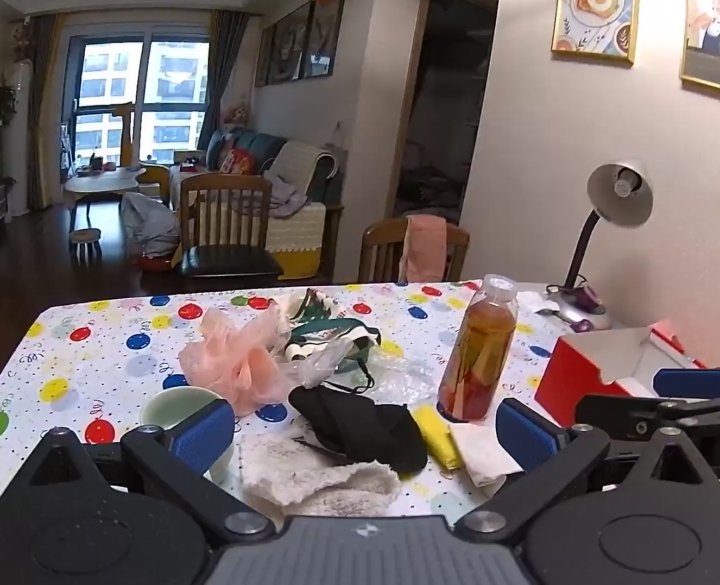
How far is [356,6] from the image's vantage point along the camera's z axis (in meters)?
1.938

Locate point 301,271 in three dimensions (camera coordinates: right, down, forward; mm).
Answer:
(-313, -110, 2144)

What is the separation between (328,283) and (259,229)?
58.4 centimetres

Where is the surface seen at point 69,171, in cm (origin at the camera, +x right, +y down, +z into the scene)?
(-323.7, -136.4, 353.1)

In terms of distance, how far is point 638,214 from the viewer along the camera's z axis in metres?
0.609

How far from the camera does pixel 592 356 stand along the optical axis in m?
0.541

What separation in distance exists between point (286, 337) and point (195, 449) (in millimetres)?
393

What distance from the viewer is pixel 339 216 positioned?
224.0cm

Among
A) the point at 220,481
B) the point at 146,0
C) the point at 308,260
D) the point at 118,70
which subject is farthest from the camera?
the point at 118,70

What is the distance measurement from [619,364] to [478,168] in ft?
3.026

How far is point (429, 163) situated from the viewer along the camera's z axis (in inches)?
165.04

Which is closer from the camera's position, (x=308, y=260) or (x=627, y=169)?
(x=627, y=169)

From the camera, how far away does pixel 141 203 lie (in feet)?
7.134

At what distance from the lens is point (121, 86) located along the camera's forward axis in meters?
3.565

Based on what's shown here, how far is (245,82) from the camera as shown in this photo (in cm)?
404.9

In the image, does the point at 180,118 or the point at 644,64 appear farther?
the point at 180,118

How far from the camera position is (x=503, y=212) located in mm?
1241

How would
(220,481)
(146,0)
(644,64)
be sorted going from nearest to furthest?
(220,481) → (644,64) → (146,0)

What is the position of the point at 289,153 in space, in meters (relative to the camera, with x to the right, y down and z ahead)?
(-0.440, -0.869, 2.413)

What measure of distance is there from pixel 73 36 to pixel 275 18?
2.373 metres

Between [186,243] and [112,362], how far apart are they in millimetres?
1385

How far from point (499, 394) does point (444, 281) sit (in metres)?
0.950

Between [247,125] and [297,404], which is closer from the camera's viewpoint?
[297,404]
